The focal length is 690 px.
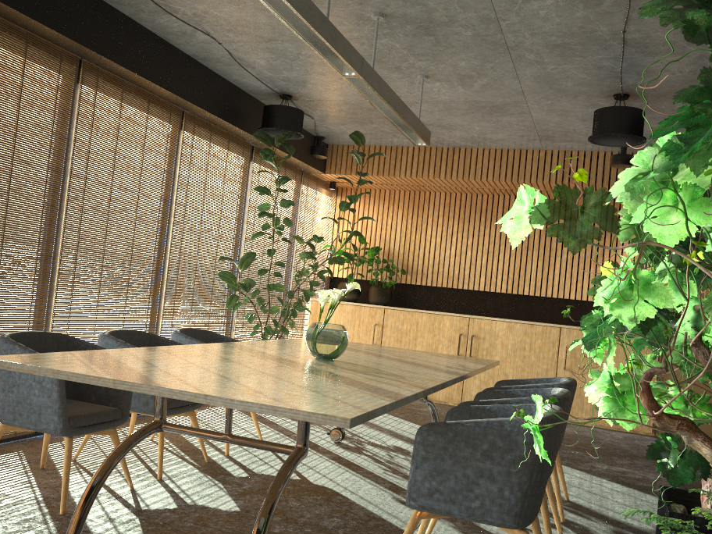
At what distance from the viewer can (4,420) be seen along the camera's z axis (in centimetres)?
407

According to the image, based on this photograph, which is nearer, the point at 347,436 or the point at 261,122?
the point at 347,436

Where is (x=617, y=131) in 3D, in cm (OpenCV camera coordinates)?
(236, -122, 624)

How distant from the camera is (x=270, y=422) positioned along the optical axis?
278 inches

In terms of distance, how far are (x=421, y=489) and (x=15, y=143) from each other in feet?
12.8

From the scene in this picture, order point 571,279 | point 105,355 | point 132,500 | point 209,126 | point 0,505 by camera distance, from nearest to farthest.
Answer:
point 105,355 → point 0,505 → point 132,500 → point 209,126 → point 571,279

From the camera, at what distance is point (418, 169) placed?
9439mm

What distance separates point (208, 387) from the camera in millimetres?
2940

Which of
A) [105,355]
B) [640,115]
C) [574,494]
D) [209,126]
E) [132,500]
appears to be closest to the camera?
[105,355]

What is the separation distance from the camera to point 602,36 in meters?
5.17

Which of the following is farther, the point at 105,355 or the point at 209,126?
the point at 209,126

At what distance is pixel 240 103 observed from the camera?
7565 mm

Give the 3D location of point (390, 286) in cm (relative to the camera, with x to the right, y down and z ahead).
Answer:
(54, 31, 1084)

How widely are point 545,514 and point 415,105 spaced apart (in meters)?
4.80

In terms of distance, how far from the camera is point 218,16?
556 cm

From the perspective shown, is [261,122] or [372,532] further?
[261,122]

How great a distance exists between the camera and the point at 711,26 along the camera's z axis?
2.41ft

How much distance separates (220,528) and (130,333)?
197 centimetres

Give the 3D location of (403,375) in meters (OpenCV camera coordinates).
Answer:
(0.28, 0.66, 4.17)

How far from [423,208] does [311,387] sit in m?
7.58

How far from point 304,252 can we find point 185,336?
3.16 meters

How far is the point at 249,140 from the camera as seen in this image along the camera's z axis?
320 inches

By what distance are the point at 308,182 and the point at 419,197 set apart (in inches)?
70.0
